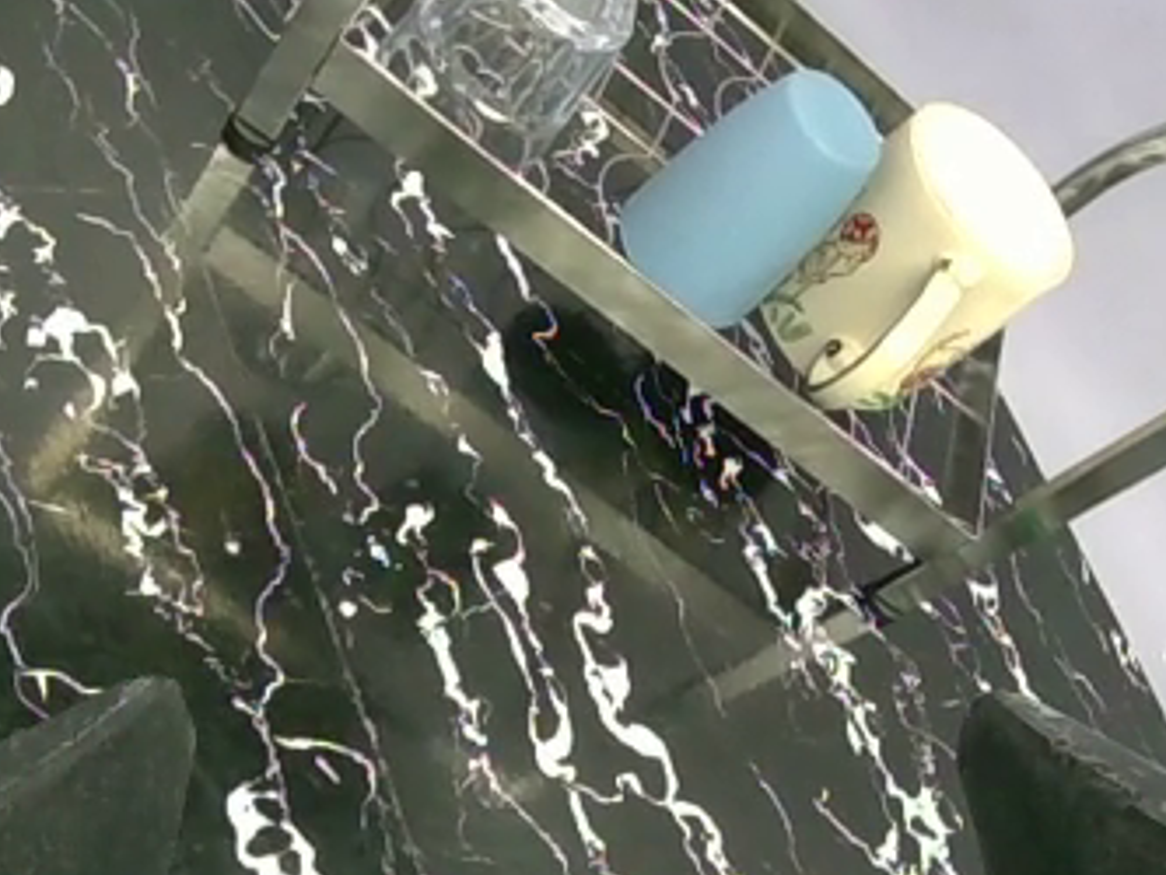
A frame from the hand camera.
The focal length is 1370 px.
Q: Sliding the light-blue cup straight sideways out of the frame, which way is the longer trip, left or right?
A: Left.
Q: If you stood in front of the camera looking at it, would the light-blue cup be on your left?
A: Yes.
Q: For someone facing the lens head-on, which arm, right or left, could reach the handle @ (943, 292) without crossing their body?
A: Left.
